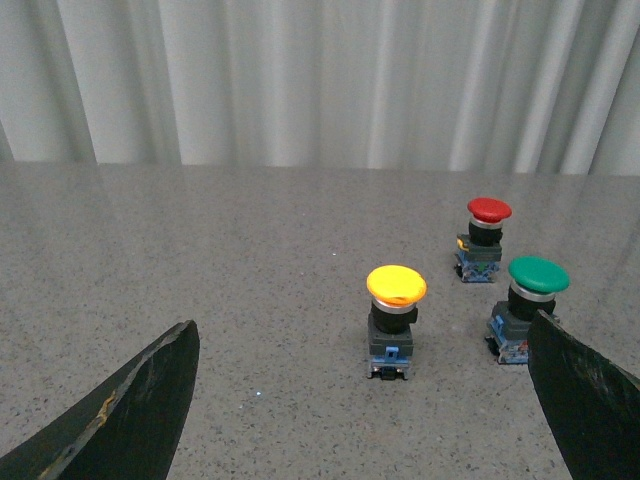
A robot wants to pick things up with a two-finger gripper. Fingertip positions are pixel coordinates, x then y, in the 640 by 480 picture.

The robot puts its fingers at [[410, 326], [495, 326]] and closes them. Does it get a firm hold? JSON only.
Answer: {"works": false, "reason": "finger_hits_object"}

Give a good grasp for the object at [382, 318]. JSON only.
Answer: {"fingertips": [[349, 310], [437, 323]]}

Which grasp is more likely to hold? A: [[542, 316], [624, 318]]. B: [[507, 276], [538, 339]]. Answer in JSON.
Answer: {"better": "B", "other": "finger_hits_object"}

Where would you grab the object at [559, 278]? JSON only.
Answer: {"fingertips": [[489, 304], [566, 305]]}

